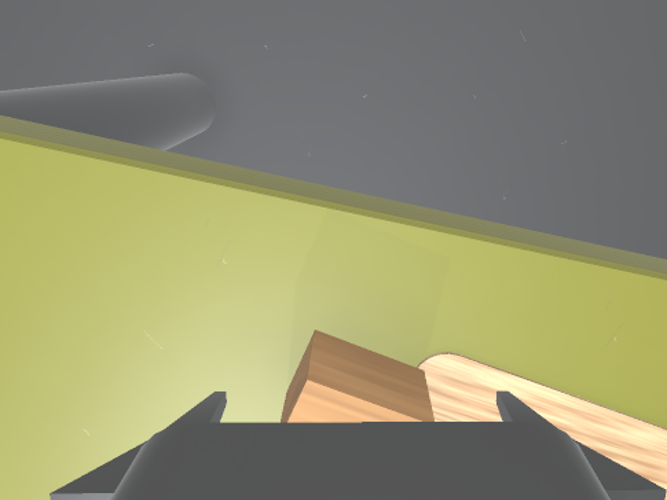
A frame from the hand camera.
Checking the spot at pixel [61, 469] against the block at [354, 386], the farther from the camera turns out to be the spot at pixel [61, 469].
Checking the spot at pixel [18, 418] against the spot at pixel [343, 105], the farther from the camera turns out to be the spot at pixel [343, 105].
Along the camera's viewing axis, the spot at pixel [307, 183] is 9 inches out.
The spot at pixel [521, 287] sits 8 inches from the camera.
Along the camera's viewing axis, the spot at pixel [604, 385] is 9 inches out.
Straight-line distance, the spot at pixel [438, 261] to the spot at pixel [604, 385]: 4 inches.
